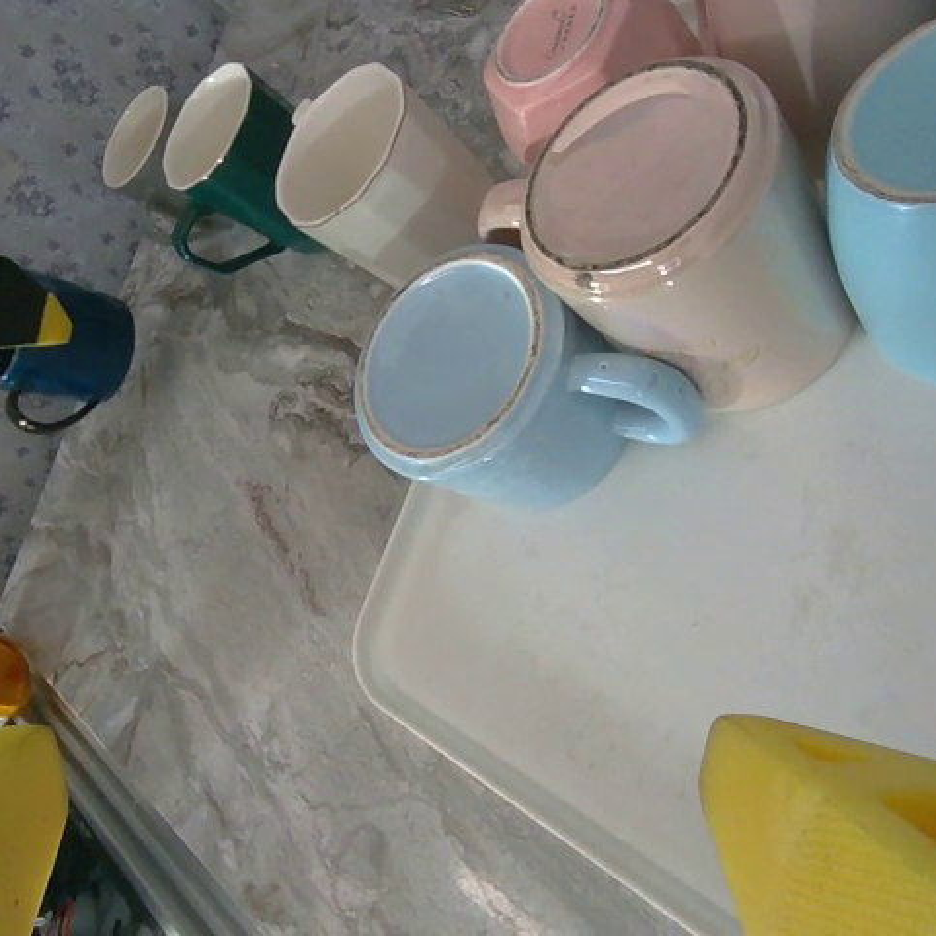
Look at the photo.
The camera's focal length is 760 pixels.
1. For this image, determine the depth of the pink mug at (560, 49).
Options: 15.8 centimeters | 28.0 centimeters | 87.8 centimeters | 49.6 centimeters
28.0 centimeters
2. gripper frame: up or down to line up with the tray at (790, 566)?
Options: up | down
down
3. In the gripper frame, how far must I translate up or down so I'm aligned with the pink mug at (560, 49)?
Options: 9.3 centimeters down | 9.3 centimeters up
9.3 centimeters up
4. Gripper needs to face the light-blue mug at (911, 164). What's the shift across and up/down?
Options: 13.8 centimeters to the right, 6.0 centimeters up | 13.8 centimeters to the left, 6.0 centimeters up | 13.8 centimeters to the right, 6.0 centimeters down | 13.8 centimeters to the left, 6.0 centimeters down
13.8 centimeters to the right, 6.0 centimeters up
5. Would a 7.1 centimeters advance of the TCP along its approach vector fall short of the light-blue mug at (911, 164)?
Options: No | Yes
Yes
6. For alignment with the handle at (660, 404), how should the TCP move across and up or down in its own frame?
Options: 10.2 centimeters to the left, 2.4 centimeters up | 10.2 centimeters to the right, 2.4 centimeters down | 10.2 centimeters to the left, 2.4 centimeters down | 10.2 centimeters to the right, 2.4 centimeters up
10.2 centimeters to the right, 2.4 centimeters down
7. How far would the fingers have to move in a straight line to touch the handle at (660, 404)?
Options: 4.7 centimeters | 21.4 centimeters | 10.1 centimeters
21.4 centimeters
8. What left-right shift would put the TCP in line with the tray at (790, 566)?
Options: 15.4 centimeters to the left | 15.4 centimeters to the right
15.4 centimeters to the right
